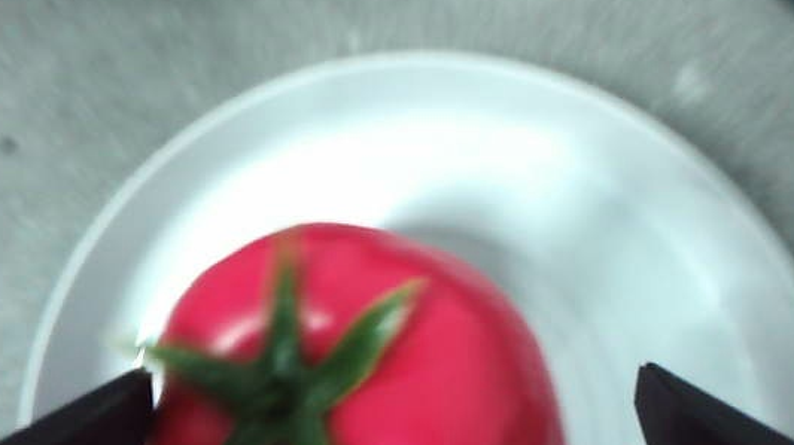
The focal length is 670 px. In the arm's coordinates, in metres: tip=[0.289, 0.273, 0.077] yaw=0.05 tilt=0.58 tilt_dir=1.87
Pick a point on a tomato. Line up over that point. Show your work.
Tomato: at (356, 408)
Where the gripper would land: (401, 386)
Error right in the picture ≈ -0.003 m
Error up in the picture ≈ -0.002 m
Picture right, in the arm's axes = (cos(yaw), sin(yaw)) = (cos(0.05), sin(0.05)) = (0.999, 0.050)
Picture up, in the arm's axes = (-sin(yaw), cos(yaw)) = (-0.050, 0.999)
Move = error right × picture right + error up × picture up = -0.003 × (0.999, 0.050) + (-0.002) × (-0.050, 0.999) = (-0.003, -0.002) m
New position = tip + move = (0.289, 0.273) + (-0.003, -0.002) = (0.286, 0.271) m
Length of the move = √((-0.003)² + (-0.002)²) = 0.004 m
Lined up already (within 0.02 m)? 0.004 < 0.02, so yes
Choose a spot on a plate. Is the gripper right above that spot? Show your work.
Plate: at (653, 213)
Where the gripper would land: (401, 386)
Error right in the picture ≈ 0.055 m
Error up in the picture ≈ 0.040 m
Picture right, in the arm's axes = (cos(yaw), sin(yaw)) = (cos(0.05), sin(0.05)) = (0.999, 0.050)
Picture up, in the arm's axes = (-sin(yaw), cos(yaw)) = (-0.050, 0.999)
Move = error right × picture right + error up × picture up = 0.055 × (0.999, 0.050) + 0.040 × (-0.050, 0.999) = (0.053, 0.043) m
New position = tip + move = (0.289, 0.273) + (0.053, 0.043) = (0.342, 0.316) m
Length of the move = √(0.053² + 0.043²) = 0.068 m
Lined up (within 0.02 m)? 0.068 ≥ 0.02, so no
